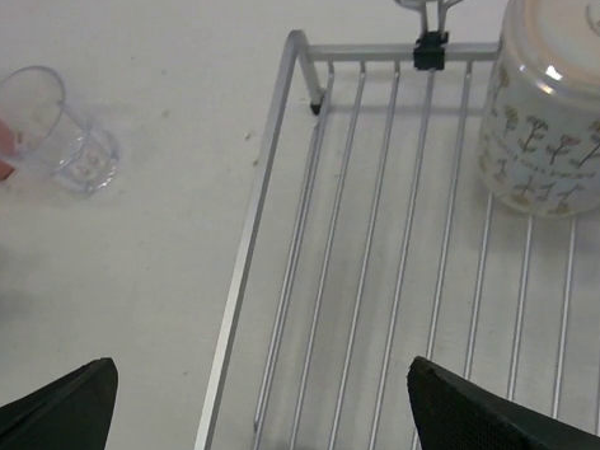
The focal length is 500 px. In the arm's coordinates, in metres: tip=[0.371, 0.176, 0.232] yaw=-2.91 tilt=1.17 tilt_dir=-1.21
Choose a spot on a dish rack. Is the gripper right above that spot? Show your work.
Dish rack: pixel (355, 317)
Spot straight below the gripper: (352, 406)
Offset right in the picture ≈ 0.005 m
Offset up in the picture ≈ 0.062 m
Picture right, in the arm's axes = (cos(yaw), sin(yaw)) = (cos(-2.91), sin(-2.91)) = (-0.973, -0.230)
Picture up, in the arm's axes = (-sin(yaw), cos(yaw)) = (0.230, -0.973)
Move = offset right × picture right + offset up × picture up = 0.005 × (-0.973, -0.230) + 0.062 × (0.230, -0.973) = (0.009, -0.061) m
New position = tip + move = (0.371, 0.176) + (0.009, -0.061) = (0.380, 0.115) m
Distance to move = √(0.009² + (-0.061)²) = 0.062 m
Lined up (within 0.02 m)? 0.062 ≥ 0.02, so no
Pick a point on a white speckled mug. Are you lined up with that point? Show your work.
White speckled mug: pixel (565, 107)
Spot straight below the gripper: (352, 406)
Offset right in the picture ≈ 0.111 m
Offset up in the picture ≈ 0.106 m
Picture right, in the arm's axes = (cos(yaw), sin(yaw)) = (cos(-2.91), sin(-2.91)) = (-0.973, -0.230)
Picture up, in the arm's axes = (-sin(yaw), cos(yaw)) = (0.230, -0.973)
Move = offset right × picture right + offset up × picture up = 0.111 × (-0.973, -0.230) + 0.106 × (0.230, -0.973) = (-0.084, -0.129) m
New position = tip + move = (0.371, 0.176) + (-0.084, -0.129) = (0.287, 0.047) m
Distance to move = √((-0.084)² + (-0.129)²) = 0.154 m
Lined up (within 0.02 m)? 0.154 ≥ 0.02, so no
